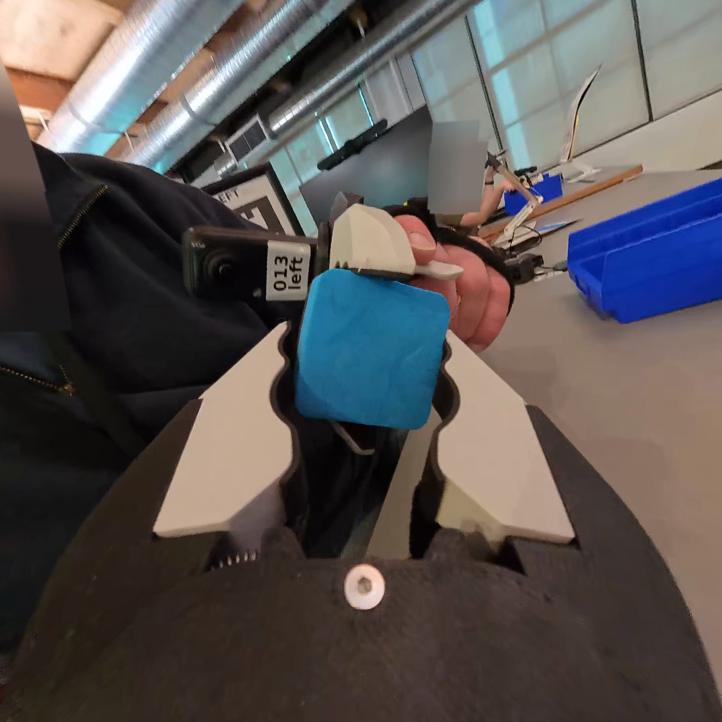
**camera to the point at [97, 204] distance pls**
29.3 cm or so.

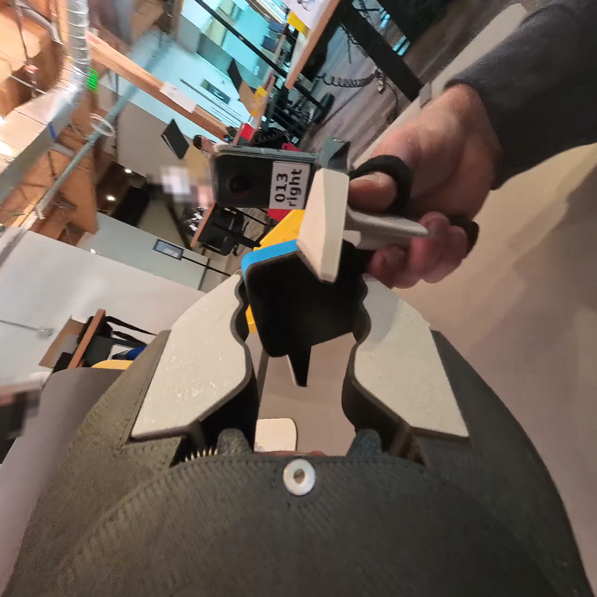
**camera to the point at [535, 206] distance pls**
23.2 cm or so.

